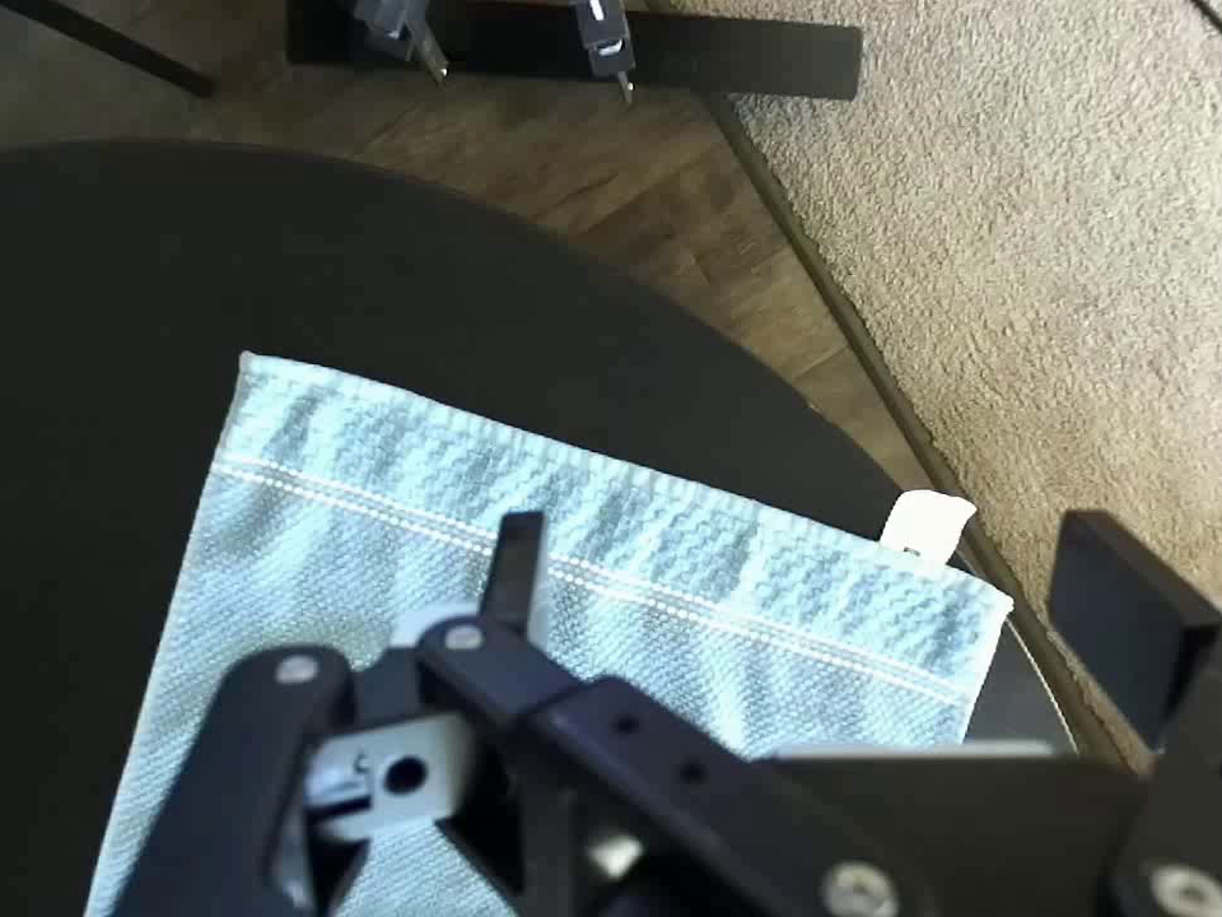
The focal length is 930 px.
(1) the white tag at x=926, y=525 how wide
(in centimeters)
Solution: 3.8 cm
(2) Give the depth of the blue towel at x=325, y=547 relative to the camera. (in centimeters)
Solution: 47.2 cm
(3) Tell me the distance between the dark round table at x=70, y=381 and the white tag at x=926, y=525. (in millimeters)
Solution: 432 mm
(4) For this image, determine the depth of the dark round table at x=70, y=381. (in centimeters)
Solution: 46.5 cm
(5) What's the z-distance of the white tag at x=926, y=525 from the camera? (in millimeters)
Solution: 465 mm
